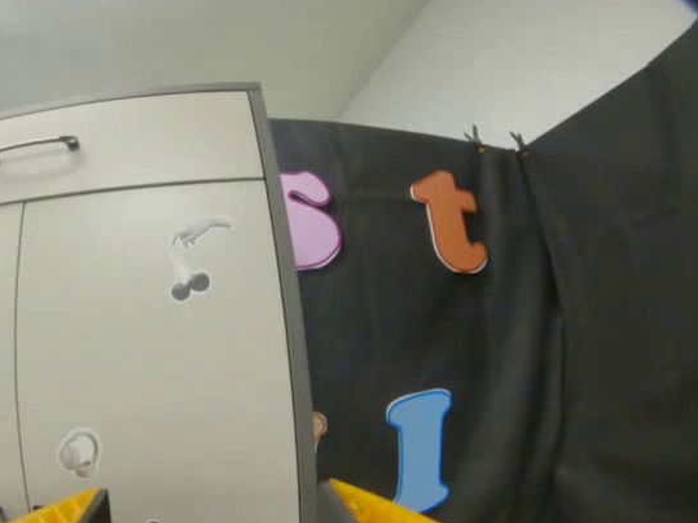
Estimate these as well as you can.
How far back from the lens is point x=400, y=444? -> I'd estimate 79.0 centimetres.
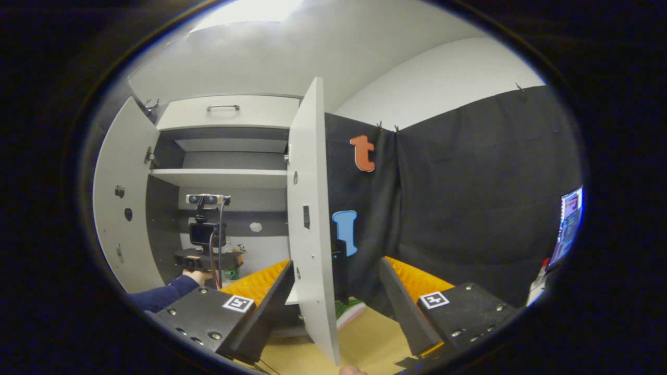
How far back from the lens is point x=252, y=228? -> I'd estimate 66.8 centimetres.
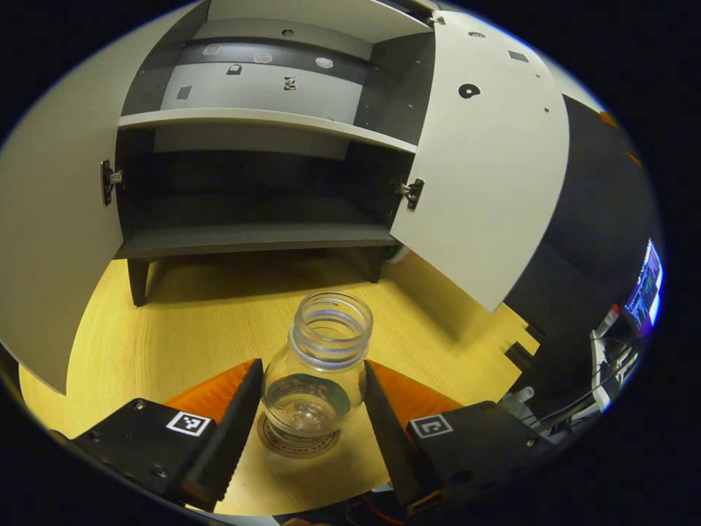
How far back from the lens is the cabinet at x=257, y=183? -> I'd estimate 46.1 centimetres.
